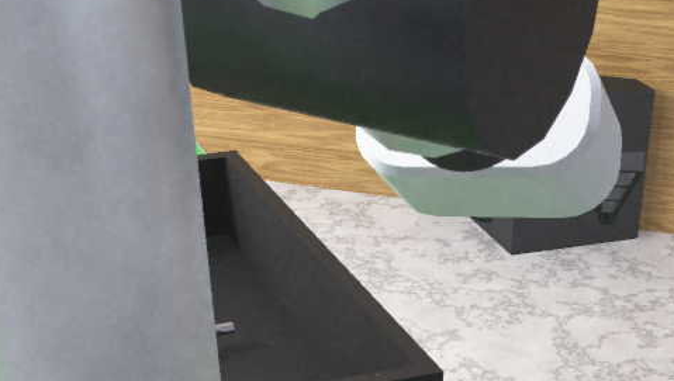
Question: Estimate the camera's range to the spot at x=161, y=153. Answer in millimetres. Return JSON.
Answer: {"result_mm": 356}

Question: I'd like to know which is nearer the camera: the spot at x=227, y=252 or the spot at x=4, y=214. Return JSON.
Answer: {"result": "spot at x=4, y=214"}

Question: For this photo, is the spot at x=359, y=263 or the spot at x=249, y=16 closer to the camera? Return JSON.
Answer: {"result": "spot at x=249, y=16"}

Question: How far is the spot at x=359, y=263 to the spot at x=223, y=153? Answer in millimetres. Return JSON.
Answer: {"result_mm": 1793}

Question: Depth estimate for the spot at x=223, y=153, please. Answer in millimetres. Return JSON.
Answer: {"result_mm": 1181}

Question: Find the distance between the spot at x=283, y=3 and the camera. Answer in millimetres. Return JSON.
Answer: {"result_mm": 439}

